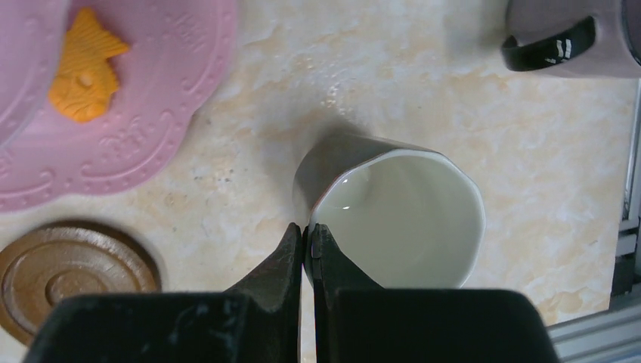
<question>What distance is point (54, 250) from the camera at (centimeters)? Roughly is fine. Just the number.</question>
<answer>22</answer>
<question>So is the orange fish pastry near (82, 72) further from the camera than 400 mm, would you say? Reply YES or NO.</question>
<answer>NO</answer>
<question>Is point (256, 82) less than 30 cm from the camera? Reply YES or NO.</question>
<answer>YES</answer>
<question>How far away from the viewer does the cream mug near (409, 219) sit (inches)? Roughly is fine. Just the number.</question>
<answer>7</answer>
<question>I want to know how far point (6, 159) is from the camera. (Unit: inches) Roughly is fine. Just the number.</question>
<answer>8</answer>
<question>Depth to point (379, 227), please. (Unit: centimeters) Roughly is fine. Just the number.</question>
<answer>20</answer>
